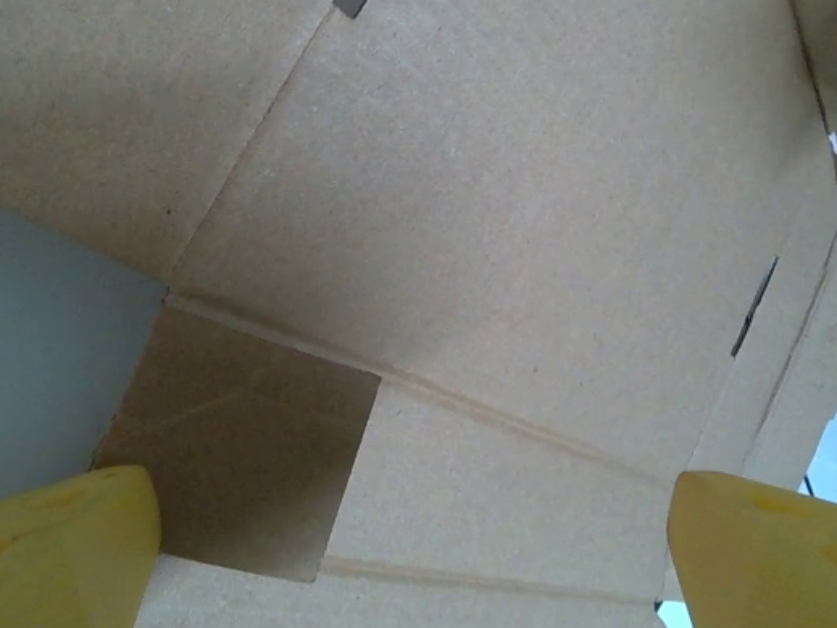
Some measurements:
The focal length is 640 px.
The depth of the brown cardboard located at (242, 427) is ten centimetres.
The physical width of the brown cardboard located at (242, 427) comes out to four centimetres.
